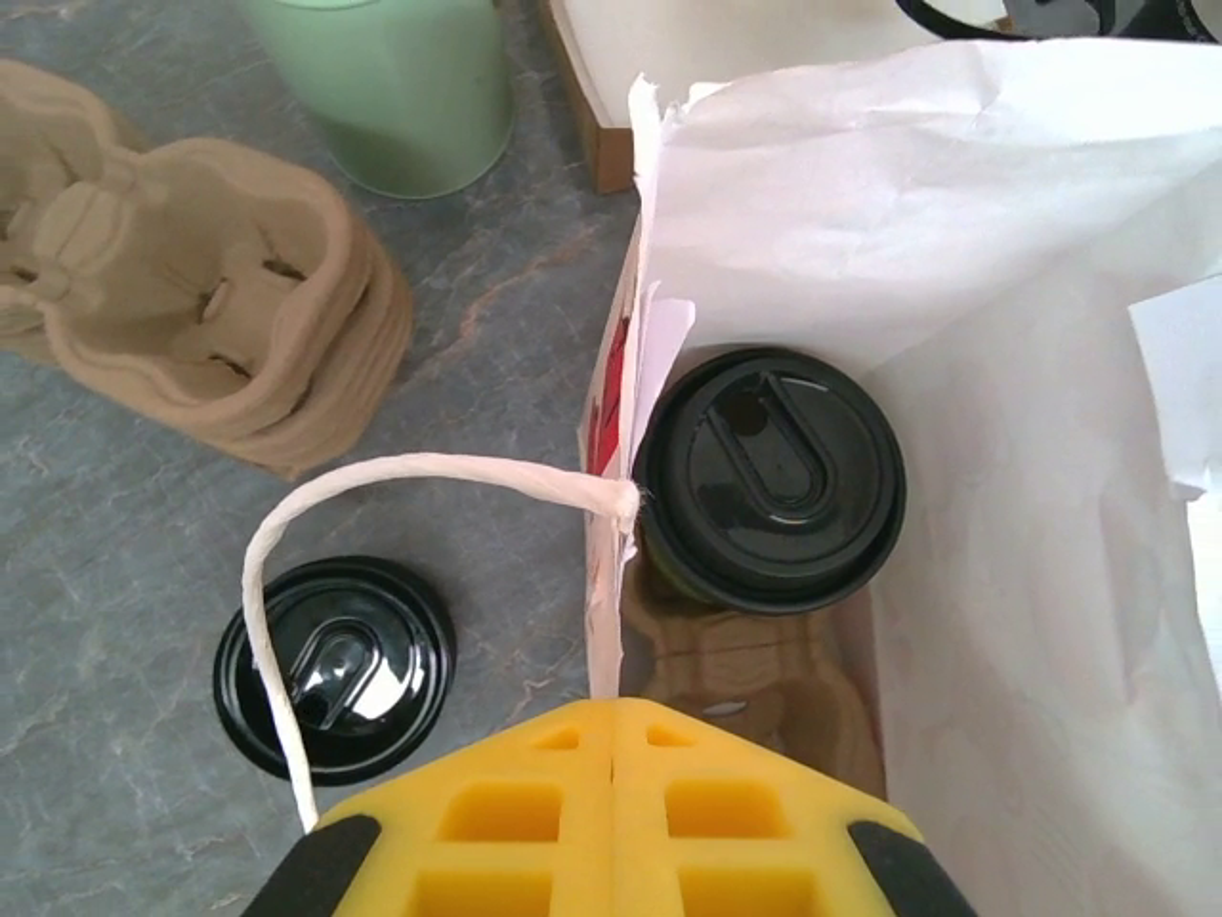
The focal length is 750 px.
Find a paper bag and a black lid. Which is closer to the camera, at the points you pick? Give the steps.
Paper bag: pixel (944, 218), depth ≈ 17.6 cm
Black lid: pixel (770, 467), depth ≈ 24.1 cm
Comparison: 17.6 < 24.1
Answer: paper bag
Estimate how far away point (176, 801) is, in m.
0.34
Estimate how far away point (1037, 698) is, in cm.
20.5
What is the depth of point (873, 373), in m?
0.28
